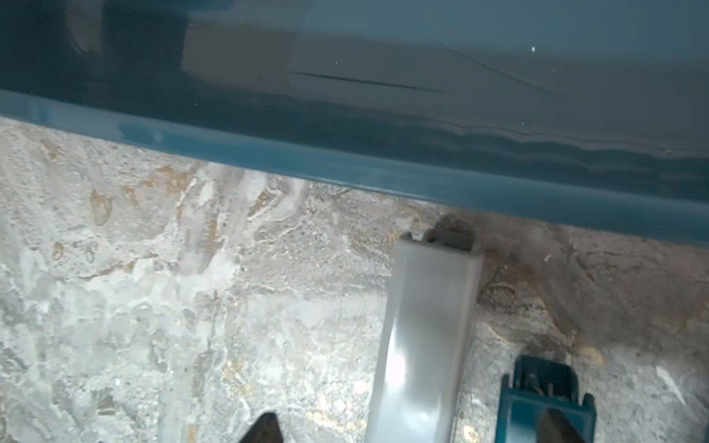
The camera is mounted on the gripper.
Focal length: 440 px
[INFO] depth reading for pixel (181, 319) (centimetres): 22.0
[INFO] measured depth of pixel (86, 2) (centimetres): 20.8
[INFO] distance from camera to pixel (20, 246) (centimetres): 25.9
